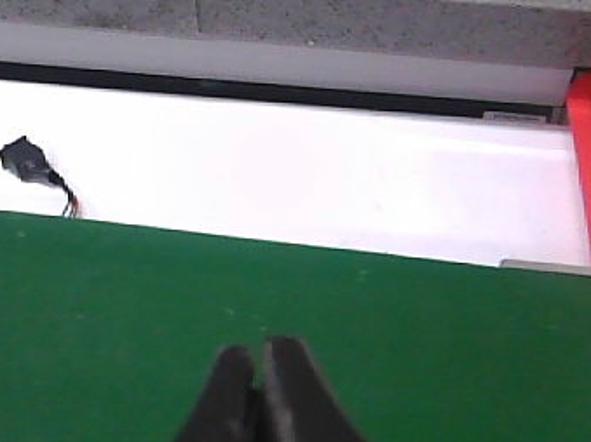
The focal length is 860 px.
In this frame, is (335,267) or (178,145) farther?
(178,145)

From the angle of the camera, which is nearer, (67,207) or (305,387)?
(305,387)

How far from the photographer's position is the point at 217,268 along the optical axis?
37.7 cm

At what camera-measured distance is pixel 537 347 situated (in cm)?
35.6

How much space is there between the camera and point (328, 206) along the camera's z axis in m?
0.50

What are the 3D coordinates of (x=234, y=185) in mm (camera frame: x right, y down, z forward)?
(-36, -21, 507)

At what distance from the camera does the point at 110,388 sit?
1.112 feet

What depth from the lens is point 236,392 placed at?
9.7 centimetres

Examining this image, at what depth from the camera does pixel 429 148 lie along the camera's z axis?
52.9 cm

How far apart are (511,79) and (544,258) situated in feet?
0.39

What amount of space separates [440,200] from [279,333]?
0.590ft

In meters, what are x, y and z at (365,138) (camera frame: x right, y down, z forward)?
(0.043, -0.052, 0.534)

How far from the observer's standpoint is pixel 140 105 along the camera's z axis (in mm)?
552

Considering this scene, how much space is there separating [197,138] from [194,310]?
0.19 meters

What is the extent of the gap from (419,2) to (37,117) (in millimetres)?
250

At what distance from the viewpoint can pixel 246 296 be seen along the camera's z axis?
368 millimetres

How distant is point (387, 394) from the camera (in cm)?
34.1

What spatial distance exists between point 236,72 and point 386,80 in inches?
3.80

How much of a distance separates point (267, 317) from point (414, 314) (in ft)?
0.20

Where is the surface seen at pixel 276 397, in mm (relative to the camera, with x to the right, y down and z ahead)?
(-2, 19, 96)

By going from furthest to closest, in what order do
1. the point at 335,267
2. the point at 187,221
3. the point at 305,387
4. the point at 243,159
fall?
the point at 243,159 → the point at 187,221 → the point at 335,267 → the point at 305,387

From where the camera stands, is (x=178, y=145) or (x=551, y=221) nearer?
(x=551, y=221)

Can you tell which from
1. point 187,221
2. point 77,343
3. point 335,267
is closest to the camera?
point 77,343
